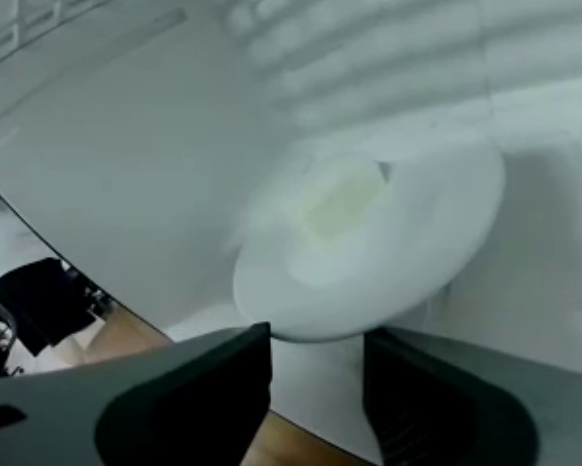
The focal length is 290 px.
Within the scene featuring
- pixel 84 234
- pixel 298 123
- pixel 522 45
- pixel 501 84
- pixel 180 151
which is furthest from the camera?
pixel 298 123

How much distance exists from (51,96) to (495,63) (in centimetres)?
28.1

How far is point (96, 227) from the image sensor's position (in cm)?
18.6

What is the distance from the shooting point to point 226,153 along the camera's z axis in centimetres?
24.3

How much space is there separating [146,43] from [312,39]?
5.00 inches

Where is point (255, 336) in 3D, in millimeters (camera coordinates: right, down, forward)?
(-12, 34, 96)

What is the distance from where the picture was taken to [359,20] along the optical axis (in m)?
0.159

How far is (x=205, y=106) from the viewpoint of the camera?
0.728 feet

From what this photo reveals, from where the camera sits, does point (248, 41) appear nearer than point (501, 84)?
No

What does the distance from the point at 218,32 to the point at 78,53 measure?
117 millimetres

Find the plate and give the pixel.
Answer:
[370,234]

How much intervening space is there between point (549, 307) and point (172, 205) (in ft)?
0.793

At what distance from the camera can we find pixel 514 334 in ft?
0.392

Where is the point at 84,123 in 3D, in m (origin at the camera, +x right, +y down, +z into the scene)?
(-0.139, -0.067, 0.166)

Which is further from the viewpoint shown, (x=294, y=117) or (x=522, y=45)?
(x=294, y=117)

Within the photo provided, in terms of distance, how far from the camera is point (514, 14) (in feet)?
0.352

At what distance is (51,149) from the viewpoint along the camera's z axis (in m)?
0.155

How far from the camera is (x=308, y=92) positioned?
0.226m
